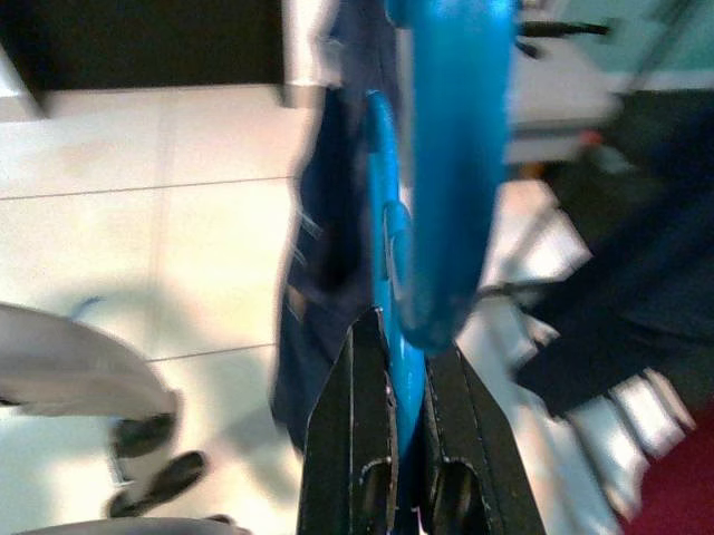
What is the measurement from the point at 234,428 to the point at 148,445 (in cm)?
27.2

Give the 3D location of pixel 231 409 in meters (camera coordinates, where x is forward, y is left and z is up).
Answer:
(0.865, 0.224, -0.272)

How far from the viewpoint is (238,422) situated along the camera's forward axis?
0.855 metres

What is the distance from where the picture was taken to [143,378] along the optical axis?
51.7cm

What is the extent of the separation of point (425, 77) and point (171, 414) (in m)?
0.638

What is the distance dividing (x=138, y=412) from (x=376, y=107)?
0.523 meters

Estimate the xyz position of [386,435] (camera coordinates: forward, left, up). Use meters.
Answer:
(0.068, -0.005, -0.025)

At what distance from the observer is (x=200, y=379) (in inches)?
35.00

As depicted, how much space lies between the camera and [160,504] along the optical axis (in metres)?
0.765

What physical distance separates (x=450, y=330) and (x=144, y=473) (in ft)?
2.382

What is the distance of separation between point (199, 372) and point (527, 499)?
0.909m

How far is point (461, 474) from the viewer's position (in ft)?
0.218

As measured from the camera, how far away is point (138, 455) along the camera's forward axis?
23.41 inches

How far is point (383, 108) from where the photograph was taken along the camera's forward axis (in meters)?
0.134

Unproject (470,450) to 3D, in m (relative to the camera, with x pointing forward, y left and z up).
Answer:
(0.067, -0.017, -0.027)

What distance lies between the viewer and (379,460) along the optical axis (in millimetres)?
65

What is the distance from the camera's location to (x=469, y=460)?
66 mm

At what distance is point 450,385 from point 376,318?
0.064 feet
